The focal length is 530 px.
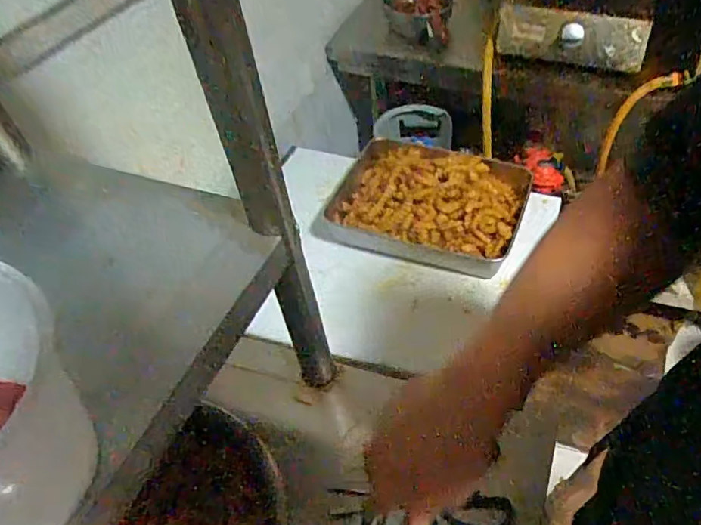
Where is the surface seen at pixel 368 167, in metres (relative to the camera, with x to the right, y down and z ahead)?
(0.041, -0.164, 0.976)

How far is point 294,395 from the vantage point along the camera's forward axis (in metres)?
0.641

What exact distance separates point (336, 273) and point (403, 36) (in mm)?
487

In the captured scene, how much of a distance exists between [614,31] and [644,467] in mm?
924

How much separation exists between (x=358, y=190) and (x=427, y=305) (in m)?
0.238

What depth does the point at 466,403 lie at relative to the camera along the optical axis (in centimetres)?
58.7

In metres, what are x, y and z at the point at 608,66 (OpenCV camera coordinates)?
(0.540, -0.411, 1.084)

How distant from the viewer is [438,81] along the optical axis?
1.184 metres

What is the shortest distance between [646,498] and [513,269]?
0.458 m

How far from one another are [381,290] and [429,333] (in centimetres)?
10.2

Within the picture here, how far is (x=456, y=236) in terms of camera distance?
0.819m

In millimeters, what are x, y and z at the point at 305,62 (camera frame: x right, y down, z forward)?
(-70, -367, 1084)

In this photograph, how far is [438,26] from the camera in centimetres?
99.2

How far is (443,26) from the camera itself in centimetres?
99.5

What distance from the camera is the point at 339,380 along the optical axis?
0.636m

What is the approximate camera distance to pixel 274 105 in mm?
1200

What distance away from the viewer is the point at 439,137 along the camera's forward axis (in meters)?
1.313

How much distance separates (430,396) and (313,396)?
0.456ft
